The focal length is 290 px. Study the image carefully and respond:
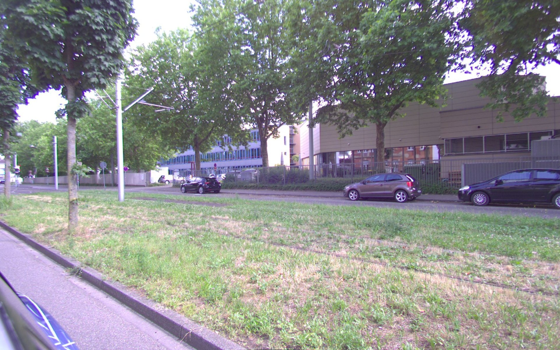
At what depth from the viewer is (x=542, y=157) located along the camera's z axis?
14.1 metres

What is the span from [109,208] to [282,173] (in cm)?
1496

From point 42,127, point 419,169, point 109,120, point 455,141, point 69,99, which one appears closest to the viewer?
point 69,99

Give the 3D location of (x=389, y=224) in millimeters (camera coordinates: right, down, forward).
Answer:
(2819, 1213, 7189)

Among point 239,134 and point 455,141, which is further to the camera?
point 239,134

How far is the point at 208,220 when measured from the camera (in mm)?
9099

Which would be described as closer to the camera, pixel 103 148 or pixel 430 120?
pixel 430 120

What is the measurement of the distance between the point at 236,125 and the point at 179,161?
2025 inches

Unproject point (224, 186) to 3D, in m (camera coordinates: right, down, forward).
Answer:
(-5.08, 1.20, 29.08)

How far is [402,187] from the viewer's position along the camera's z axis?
13946 millimetres

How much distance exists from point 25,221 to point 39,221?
51cm

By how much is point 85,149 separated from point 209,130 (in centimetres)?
2336

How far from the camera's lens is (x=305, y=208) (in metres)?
11.4

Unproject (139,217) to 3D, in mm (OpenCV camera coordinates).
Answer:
(-4587, 1415, 9788)

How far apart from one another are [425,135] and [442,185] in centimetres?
885

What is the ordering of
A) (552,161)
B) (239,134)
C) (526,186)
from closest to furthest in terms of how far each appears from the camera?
(526,186), (552,161), (239,134)

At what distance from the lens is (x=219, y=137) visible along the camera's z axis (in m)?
33.0

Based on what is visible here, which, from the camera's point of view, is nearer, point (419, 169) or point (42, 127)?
point (419, 169)

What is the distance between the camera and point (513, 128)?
56.2ft

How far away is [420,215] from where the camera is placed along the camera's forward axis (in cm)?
882

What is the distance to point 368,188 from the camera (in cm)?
1506

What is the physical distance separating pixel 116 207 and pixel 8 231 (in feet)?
16.8

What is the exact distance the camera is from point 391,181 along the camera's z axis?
564 inches
